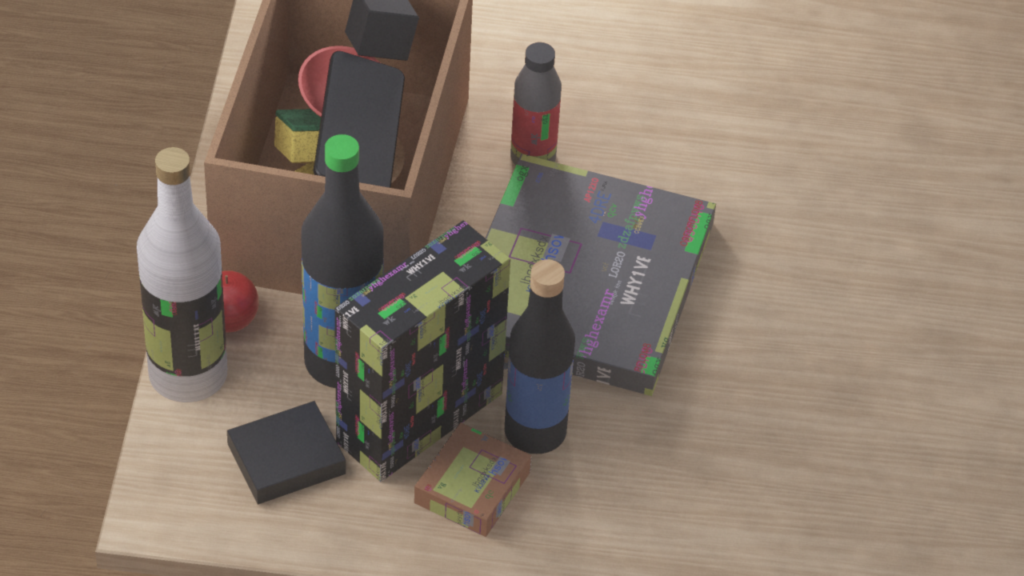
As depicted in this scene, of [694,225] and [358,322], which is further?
[694,225]

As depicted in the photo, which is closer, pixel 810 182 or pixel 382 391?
pixel 382 391

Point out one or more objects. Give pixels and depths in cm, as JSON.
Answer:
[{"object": "bottle", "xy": [536, 106], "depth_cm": 284.7}]

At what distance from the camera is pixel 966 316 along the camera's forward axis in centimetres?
282.1

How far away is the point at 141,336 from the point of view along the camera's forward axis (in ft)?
11.981

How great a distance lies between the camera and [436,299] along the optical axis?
254.4 centimetres

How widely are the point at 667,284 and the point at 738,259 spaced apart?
0.103 metres

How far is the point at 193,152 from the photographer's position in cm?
386.2

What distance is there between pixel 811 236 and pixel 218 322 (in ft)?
2.064

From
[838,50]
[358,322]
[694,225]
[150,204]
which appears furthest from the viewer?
[150,204]

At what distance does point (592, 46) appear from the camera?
9.987ft

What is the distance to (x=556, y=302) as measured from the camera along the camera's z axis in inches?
100.23

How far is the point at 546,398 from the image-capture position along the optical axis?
2624 mm

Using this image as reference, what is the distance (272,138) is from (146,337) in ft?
1.132

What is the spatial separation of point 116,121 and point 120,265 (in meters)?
0.261

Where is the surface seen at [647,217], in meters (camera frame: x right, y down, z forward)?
(0.136, -0.071, 2.846)

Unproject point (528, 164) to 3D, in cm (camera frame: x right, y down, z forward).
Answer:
(1.7, -12.6, 288.6)

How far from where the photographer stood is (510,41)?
3044 millimetres
